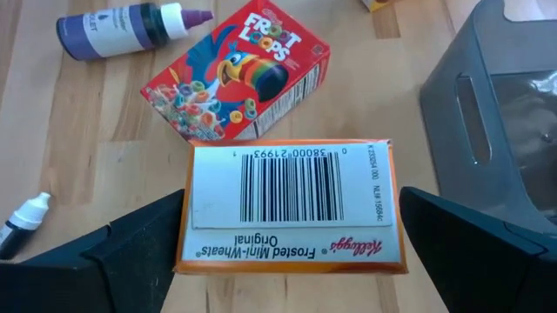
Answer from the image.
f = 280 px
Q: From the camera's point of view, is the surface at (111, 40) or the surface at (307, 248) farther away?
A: the surface at (111, 40)
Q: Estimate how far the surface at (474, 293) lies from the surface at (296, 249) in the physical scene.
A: 4.8 cm
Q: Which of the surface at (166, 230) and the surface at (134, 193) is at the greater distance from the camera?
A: the surface at (134, 193)
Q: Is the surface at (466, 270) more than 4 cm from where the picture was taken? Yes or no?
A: yes
